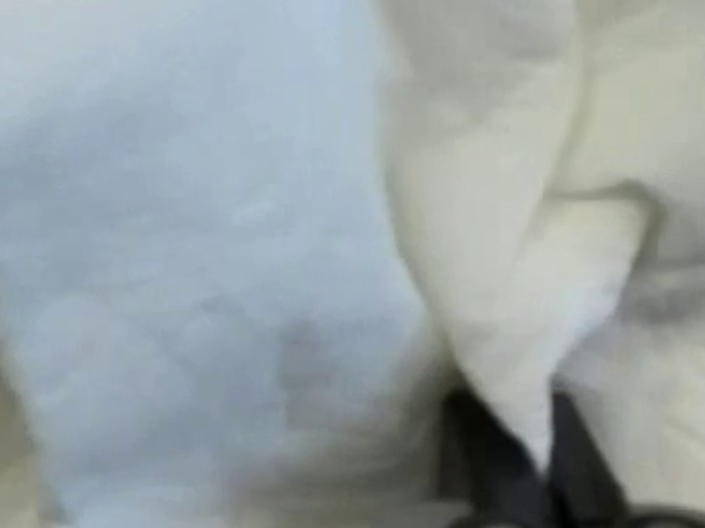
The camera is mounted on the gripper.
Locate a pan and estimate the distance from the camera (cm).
No pan in view, so I can't say.

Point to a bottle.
I can't find the bottle in this picture.

